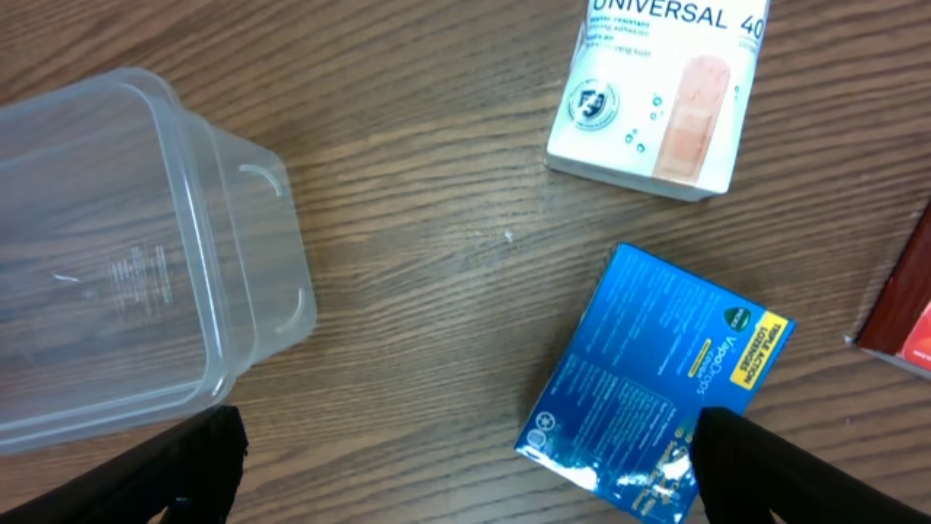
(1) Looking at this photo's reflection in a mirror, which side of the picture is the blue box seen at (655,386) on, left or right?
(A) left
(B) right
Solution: (A)
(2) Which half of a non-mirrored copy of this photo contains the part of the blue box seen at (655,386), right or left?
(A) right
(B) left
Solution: (A)
